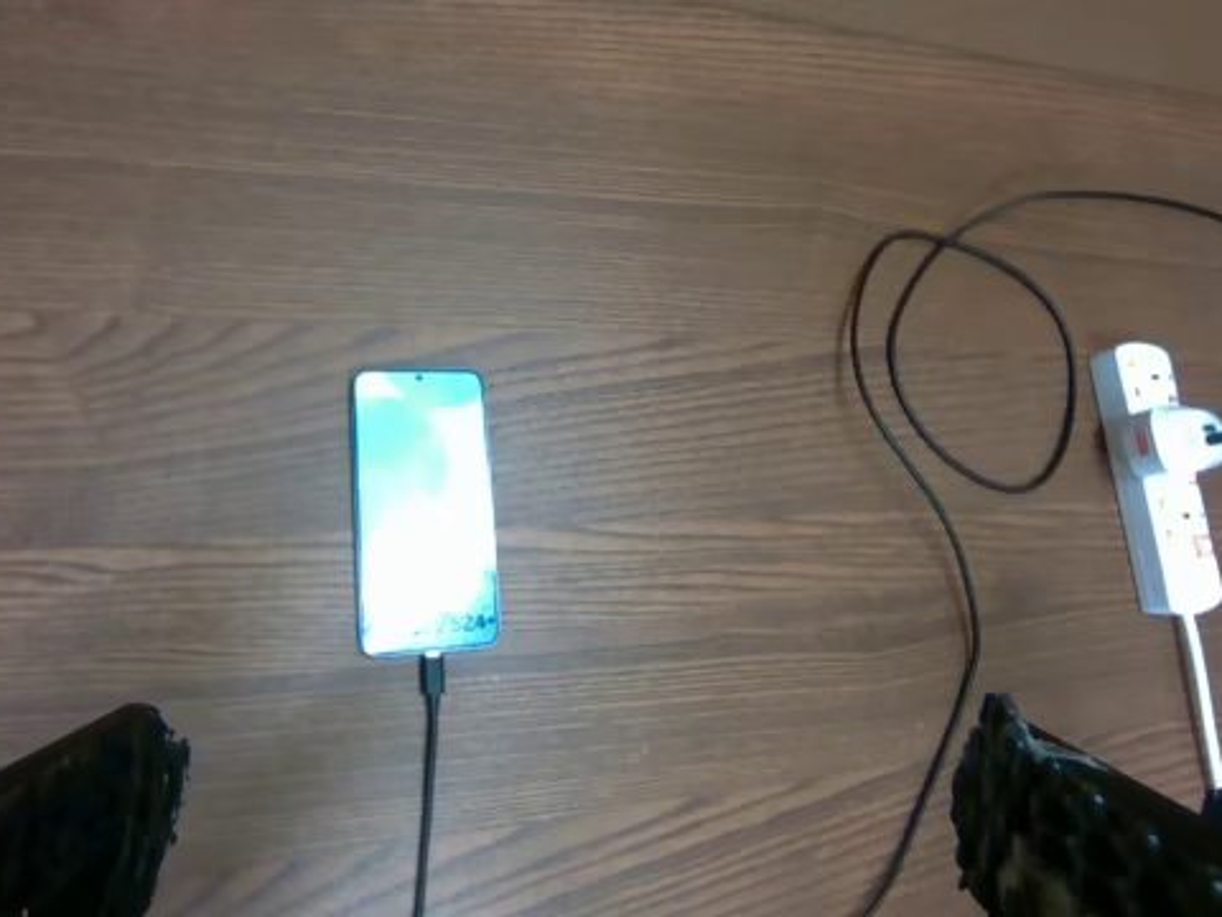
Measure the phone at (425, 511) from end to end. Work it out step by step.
Physical size ≈ 15.6 cm
Endpoints: (421, 371), (430, 651)
Size in the image = √((430 − 421)² + (651 − 371)²) = 280 px
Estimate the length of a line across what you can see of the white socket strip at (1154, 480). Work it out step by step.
Physical size ≈ 5.0 cm
Endpoints: (1115, 489), (1184, 474)
Size in the image = √((1184 − 1115)² + (489 − 474)²) = 71 px
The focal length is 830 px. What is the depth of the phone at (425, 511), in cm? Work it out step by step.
Distance from the camera = focal length × physical size ÷ size in the image = 830 × 15.6 ÷ 280 = 46.2 cm
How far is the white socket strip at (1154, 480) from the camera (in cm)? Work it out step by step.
Distance from the camera = focal length × physical size ÷ size in the image = 830 × 5.0 ÷ 71 = 58.5 cm
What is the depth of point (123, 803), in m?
0.09
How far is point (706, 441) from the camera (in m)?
0.53
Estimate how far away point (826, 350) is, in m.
0.58
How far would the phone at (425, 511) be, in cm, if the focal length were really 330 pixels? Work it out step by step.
Distance from the camera = focal length × physical size ÷ size in the image = 330 × 15.6 ÷ 280 = 18.4 cm
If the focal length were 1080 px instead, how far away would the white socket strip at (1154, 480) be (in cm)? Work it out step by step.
Distance from the camera = focal length × physical size ÷ size in the image = 1080 × 5.0 ÷ 71 = 76.1 cm
